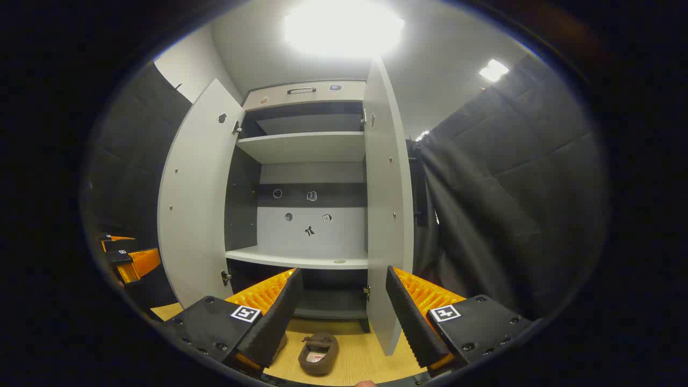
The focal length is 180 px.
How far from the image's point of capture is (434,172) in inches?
43.36

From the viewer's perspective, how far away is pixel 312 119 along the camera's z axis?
0.641 m

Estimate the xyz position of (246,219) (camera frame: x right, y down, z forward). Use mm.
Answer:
(-399, 99, 616)

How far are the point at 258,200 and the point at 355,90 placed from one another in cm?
67.8

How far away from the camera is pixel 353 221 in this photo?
0.722 m

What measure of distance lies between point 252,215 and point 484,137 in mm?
1276

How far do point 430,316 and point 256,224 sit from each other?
78.1 cm

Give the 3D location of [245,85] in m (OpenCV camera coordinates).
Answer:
(-0.998, -1.277, 1.150)

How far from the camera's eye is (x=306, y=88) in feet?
1.715

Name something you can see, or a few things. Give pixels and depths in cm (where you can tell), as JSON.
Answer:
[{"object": "pale floor", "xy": [354, 366]}, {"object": "open shoe cabinet", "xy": [312, 145], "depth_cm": 59.3}]

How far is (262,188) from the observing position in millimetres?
734

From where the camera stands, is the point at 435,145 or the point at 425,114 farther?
the point at 425,114

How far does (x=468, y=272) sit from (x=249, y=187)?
125.1cm

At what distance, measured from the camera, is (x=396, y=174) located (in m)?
0.218

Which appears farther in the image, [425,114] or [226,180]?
[425,114]

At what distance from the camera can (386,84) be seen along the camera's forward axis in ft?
0.764

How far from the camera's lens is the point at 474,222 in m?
0.762

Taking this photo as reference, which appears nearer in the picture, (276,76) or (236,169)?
(236,169)
